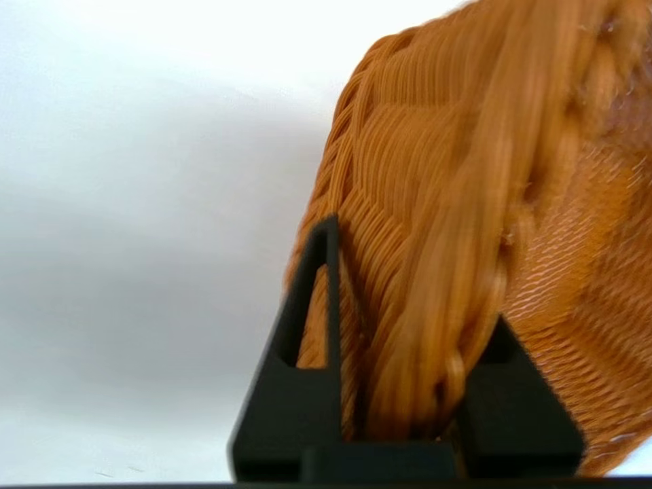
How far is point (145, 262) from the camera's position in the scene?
0.821ft

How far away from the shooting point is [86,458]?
251 millimetres

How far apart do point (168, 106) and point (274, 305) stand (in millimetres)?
135

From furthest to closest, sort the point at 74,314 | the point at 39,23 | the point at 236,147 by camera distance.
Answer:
1. the point at 236,147
2. the point at 74,314
3. the point at 39,23

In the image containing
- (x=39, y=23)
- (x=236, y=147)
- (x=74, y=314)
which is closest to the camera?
(x=39, y=23)

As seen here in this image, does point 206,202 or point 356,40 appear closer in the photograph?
point 206,202

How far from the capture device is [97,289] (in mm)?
241

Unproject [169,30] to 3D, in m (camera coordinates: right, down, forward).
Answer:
(-0.083, -0.115, 0.239)

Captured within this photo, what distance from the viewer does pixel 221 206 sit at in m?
0.265

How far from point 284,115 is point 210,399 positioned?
0.185 m

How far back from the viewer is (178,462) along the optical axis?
276 mm

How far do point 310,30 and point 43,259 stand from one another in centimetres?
20.0

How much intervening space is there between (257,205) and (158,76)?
88 millimetres

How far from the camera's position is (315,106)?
283 millimetres

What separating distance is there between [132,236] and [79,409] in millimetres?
100

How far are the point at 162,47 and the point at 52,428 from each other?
0.214 m

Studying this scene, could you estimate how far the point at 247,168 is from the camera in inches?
10.59

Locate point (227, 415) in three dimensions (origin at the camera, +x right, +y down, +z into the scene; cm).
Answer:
(-6.4, 11.2, 28.6)

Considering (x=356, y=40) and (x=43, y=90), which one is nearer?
(x=43, y=90)

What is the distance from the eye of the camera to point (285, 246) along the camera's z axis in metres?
0.288

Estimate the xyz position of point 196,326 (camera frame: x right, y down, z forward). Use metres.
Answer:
(-0.078, 0.050, 0.269)

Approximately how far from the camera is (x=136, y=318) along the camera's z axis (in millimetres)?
253
